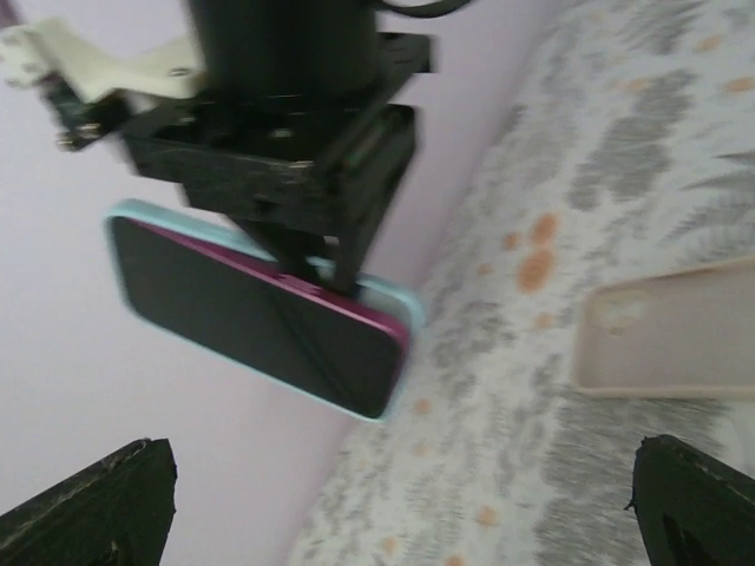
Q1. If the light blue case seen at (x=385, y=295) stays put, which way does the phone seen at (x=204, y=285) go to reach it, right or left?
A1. Right

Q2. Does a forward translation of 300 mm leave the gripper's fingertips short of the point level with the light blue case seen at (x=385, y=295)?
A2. No

